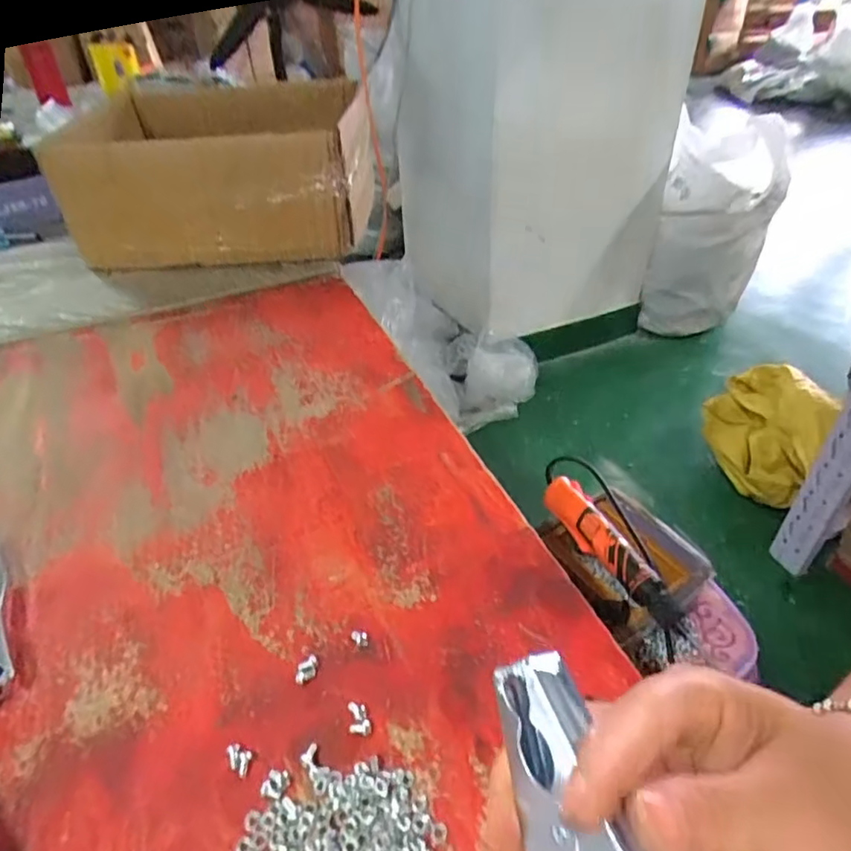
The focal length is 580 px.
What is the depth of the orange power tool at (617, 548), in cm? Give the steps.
Edge pixels: (549, 484), (675, 625)
True size parallel to the image plane: about 23.3 cm
Size in the image = sqrt((675 - 549)^2 + (625 - 484)^2) = 189 px
Distance from the camera = focal length * true size / size in the image = 580 * 23.3 / 189 = 71.5 cm
